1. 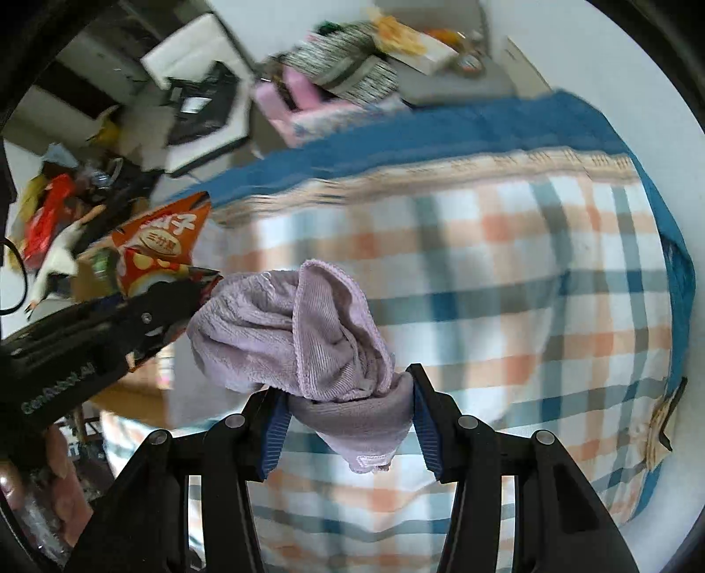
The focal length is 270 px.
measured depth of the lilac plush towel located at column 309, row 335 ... 9 cm
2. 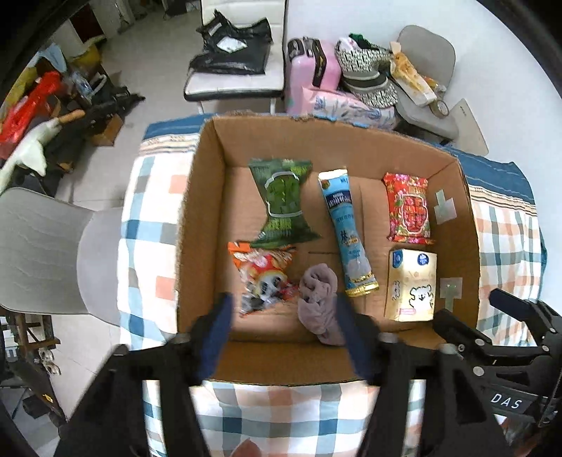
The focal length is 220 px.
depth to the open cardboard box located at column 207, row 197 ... 23 cm
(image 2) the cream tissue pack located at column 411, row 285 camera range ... 24 cm
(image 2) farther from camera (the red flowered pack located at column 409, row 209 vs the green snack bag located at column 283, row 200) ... The red flowered pack
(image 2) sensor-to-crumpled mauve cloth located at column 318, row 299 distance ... 23 cm
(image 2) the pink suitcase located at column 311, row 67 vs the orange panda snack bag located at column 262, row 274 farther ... The pink suitcase
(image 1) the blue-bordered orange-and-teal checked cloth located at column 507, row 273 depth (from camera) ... 24 cm
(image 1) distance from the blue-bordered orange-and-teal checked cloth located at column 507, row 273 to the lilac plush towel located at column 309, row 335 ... 23 cm
